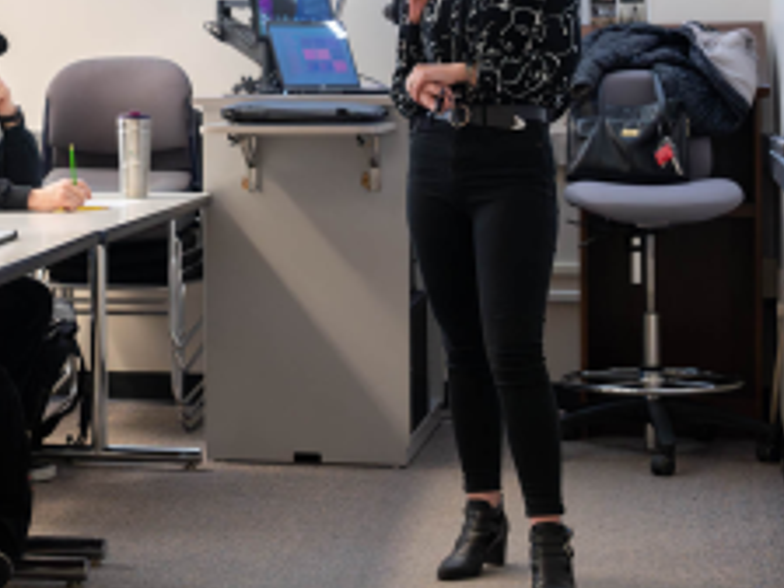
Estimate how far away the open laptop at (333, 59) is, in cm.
413.7
